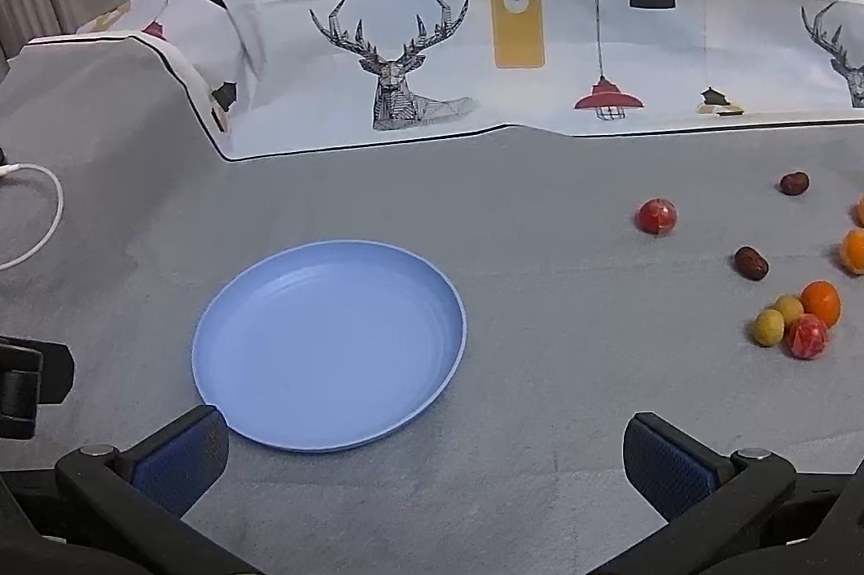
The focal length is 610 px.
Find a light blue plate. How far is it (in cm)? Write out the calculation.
Location: (326, 344)
Edges: (194, 379), (464, 312)
Size in the image = sqrt((464 - 194)^2 + (379 - 312)^2) = 278 px
Physical size ≈ 20.0 cm
Distance = focal length * physical size / size in the image = 610 * 20.0 / 278 = 43.9 cm
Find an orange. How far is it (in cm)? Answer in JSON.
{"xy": [819, 296], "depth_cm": 40.1}
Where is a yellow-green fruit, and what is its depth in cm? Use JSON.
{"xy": [769, 326], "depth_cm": 40.0}
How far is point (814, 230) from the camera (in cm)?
48.6
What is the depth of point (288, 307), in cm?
47.4
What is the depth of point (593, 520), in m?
0.326
